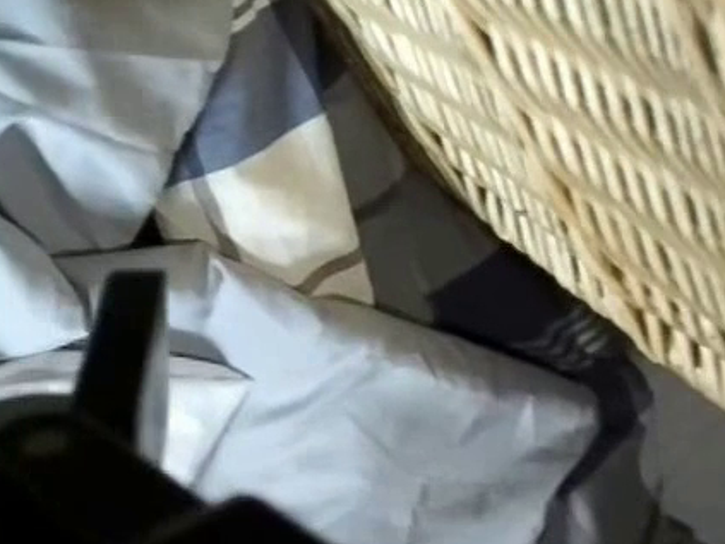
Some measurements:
What distance is the spot at (50, 30) from the camera at? Tell me briefly.

The distance between the lens and the spot at (50, 30) is 52 cm.

For this image, determine the depth of the spot at (585, 438). Tell me briefly.

In this image, the depth of the spot at (585, 438) is roughly 77 cm.

How far is the spot at (312, 43) from where the picture was taken? Tell me briefly.

From the lens, the spot at (312, 43) is about 63 cm away.

